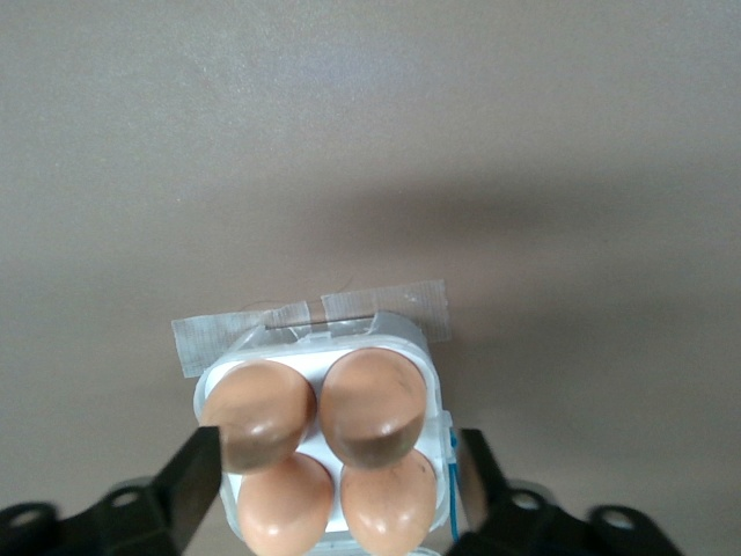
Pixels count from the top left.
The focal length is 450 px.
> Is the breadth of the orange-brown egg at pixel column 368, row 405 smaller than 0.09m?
yes
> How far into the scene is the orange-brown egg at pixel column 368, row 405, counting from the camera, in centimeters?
15.1cm
